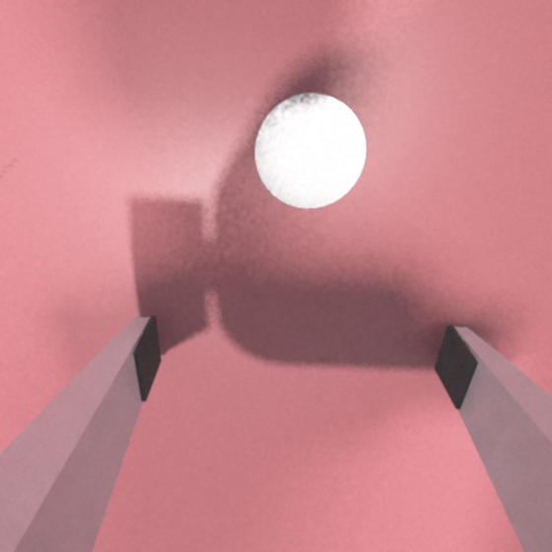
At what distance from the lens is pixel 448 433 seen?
116 mm

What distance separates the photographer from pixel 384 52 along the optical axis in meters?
0.07

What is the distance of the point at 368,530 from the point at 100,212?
0.14m

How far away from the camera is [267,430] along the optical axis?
11.6 cm

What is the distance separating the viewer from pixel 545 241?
88mm

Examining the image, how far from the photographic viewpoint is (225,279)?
0.305 ft

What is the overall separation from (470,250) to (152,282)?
0.08 metres

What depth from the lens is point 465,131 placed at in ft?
0.26

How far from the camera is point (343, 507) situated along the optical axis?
0.13 metres

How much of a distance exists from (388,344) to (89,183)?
82 millimetres

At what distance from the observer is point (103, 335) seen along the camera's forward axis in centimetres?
10.1

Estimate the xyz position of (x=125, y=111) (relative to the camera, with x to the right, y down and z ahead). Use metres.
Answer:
(-0.030, -0.033, 0.076)

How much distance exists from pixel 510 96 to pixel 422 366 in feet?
0.22

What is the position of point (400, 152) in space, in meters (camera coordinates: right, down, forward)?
(0.026, -0.026, 0.080)
